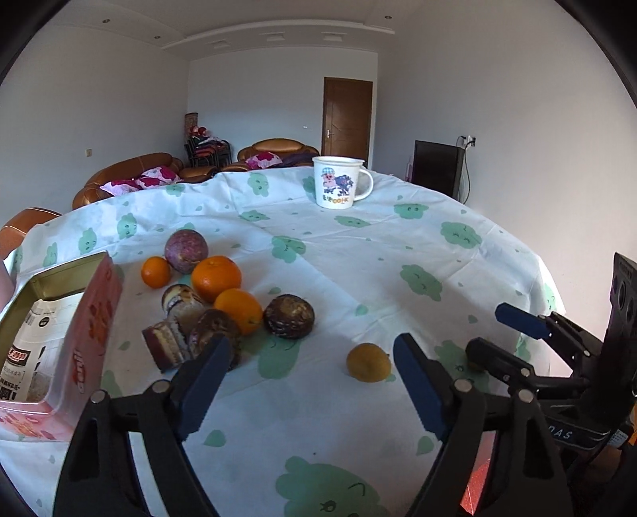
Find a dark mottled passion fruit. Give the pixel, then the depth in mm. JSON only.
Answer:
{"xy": [289, 317], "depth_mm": 176}

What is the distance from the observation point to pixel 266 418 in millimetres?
123

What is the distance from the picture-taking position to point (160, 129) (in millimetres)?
2844

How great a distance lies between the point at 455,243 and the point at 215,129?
15.650ft

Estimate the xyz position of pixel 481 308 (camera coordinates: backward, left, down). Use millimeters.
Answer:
(-214, -183, 39)

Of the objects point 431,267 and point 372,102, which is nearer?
point 431,267

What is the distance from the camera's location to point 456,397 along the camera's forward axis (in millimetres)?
63

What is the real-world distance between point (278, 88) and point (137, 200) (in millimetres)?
4389

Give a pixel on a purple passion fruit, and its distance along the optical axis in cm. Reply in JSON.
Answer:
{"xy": [185, 251], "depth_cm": 22.9}

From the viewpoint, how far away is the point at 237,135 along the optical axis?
12.597 feet

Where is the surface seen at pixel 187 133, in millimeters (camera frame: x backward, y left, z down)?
(-3552, 2307, -2586)

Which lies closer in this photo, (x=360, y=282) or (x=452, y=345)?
(x=452, y=345)

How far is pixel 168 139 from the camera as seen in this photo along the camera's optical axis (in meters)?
3.133

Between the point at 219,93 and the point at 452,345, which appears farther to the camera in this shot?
the point at 219,93

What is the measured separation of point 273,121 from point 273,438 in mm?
4632

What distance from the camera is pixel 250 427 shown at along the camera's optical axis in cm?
11.7

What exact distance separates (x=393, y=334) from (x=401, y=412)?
0.228 ft

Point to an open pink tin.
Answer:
(85, 318)

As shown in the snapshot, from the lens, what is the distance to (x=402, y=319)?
0.200m

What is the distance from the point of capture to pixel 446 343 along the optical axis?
0.176 m
